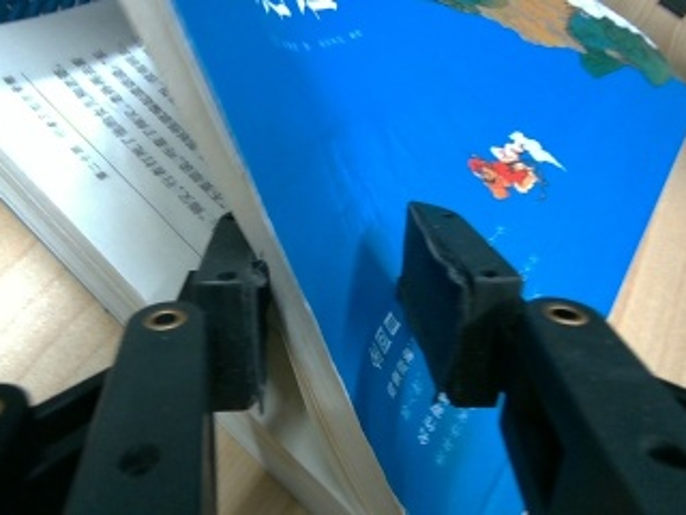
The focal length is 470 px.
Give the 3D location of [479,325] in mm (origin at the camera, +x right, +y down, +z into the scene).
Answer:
(22, 11, 77)

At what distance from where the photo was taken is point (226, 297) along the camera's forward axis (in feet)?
0.243

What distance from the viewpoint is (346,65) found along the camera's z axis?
0.158 meters

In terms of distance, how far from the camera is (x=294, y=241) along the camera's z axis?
0.356 feet

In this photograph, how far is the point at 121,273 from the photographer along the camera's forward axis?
9.0cm

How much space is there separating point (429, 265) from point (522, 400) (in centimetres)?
2.8

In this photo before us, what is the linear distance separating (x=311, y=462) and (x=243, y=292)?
0.142ft

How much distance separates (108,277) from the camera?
0.313 feet

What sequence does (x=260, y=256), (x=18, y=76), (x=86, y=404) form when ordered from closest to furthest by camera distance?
(x=86, y=404)
(x=260, y=256)
(x=18, y=76)

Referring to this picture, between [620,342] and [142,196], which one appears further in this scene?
[142,196]

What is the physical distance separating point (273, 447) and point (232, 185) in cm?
5.6

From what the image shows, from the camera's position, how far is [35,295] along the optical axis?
11.4 cm

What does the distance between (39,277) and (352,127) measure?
9.8cm

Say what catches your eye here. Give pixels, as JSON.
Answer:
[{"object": "cover", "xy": [449, 119]}]

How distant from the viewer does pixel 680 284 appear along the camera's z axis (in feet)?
0.691

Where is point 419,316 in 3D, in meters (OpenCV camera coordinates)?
(0.015, 0.012, 0.095)

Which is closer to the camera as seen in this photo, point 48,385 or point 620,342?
point 620,342

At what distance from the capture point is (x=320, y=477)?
9.5cm
